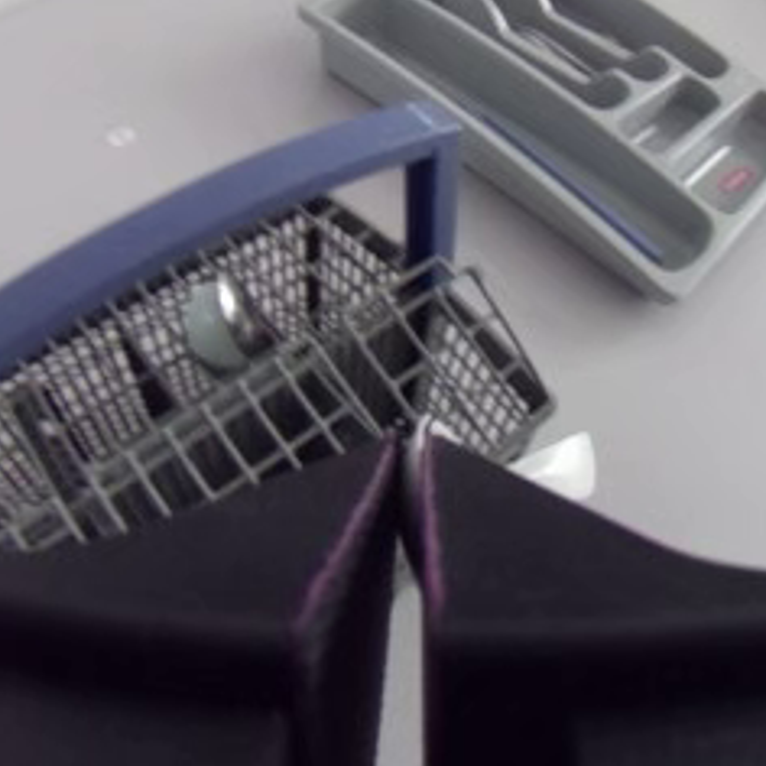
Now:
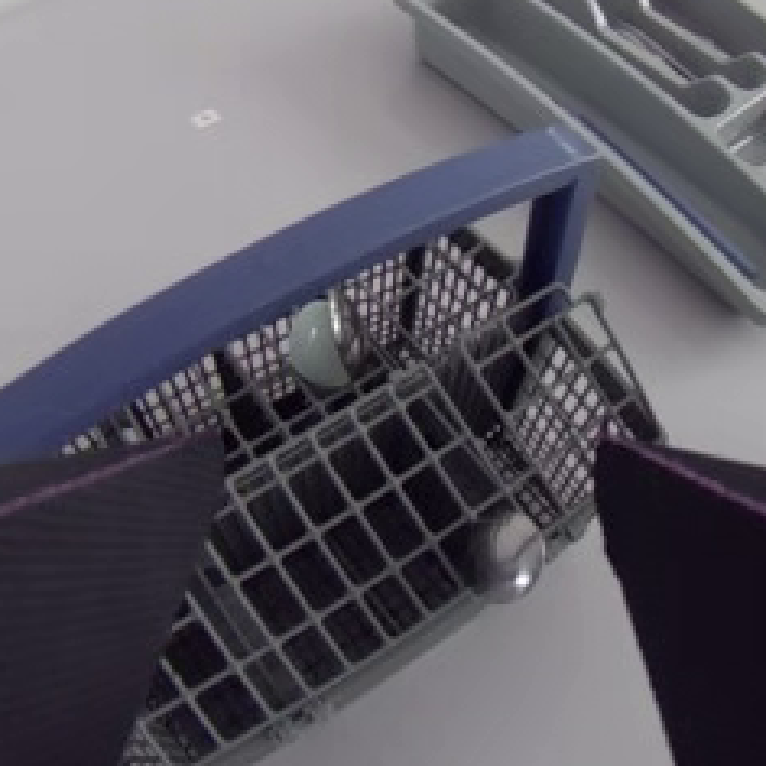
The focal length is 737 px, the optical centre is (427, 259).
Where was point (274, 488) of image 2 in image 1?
[172, 456]
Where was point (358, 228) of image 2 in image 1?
[224, 196]
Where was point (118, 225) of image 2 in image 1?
[37, 242]
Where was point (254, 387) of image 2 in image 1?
[157, 370]
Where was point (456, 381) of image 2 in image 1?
[348, 354]
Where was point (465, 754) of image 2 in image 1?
[393, 737]
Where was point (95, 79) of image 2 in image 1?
[14, 104]
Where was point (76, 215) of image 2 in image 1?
out of view
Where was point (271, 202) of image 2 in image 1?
hidden
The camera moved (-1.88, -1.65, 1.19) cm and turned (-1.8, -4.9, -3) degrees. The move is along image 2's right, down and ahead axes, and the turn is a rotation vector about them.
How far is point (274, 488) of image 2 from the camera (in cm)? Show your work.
Same point in image 1: (172, 456)
Lens distortion: too large to triangulate
Depth by eye ≈ 20.9 cm
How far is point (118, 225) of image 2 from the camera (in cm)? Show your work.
Same point in image 1: (37, 242)
Lens distortion: too large to triangulate
Depth by eye ≈ 44.1 cm
